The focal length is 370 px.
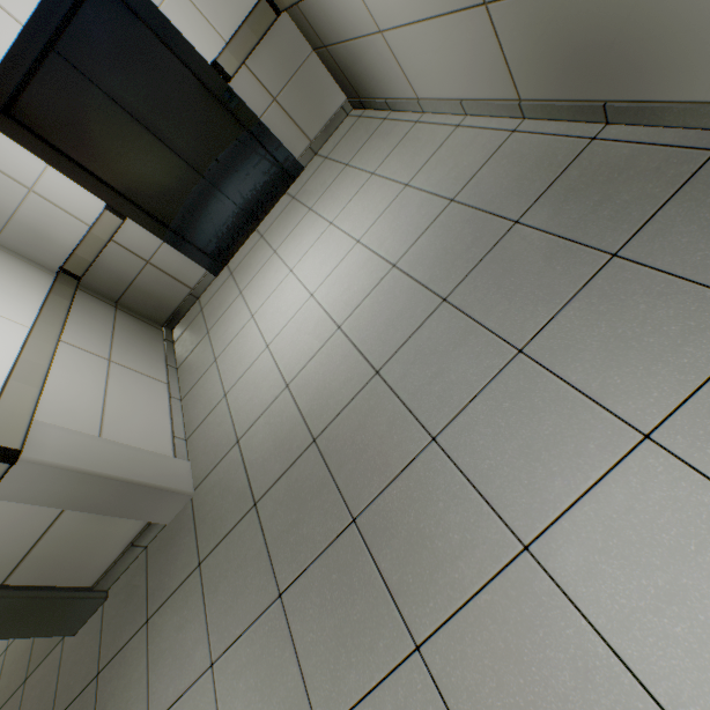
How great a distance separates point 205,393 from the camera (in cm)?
301

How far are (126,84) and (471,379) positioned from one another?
12.1 feet

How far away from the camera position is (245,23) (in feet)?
9.98

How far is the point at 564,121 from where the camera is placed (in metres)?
1.88

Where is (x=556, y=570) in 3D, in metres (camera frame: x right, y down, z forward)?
(0.60, 0.64, 1.11)

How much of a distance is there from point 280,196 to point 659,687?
13.7ft

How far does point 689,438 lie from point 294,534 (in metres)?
1.57

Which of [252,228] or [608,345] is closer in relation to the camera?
[608,345]

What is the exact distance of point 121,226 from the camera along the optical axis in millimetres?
3461

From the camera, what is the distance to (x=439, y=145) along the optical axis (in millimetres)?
2493

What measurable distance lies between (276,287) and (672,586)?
2.81m

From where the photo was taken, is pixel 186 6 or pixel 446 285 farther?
pixel 186 6

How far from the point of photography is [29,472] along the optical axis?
189 cm

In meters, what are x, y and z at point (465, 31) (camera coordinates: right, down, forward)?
(0.57, -1.67, 1.89)

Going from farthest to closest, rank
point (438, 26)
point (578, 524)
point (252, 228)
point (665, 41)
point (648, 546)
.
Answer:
point (252, 228) > point (438, 26) > point (665, 41) > point (578, 524) > point (648, 546)

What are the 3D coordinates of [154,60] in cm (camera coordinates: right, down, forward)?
(-167, -245, 304)

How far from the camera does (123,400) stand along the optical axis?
2.73 m

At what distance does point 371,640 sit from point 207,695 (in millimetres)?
952

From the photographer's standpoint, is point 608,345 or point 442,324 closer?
point 608,345

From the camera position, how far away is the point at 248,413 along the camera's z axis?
250 centimetres

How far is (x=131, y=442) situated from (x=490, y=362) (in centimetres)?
232

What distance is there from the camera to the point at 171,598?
7.04 ft

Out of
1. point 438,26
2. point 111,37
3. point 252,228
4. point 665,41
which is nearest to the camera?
point 665,41
